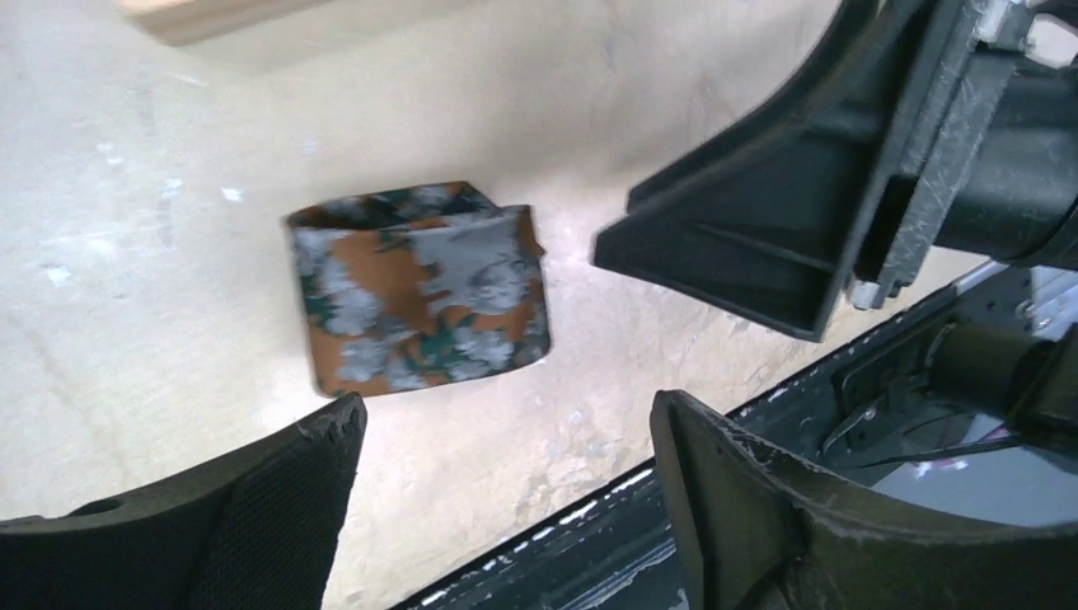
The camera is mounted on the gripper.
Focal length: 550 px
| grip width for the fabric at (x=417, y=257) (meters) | 0.091 |
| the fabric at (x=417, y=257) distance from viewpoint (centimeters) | 19.8 |
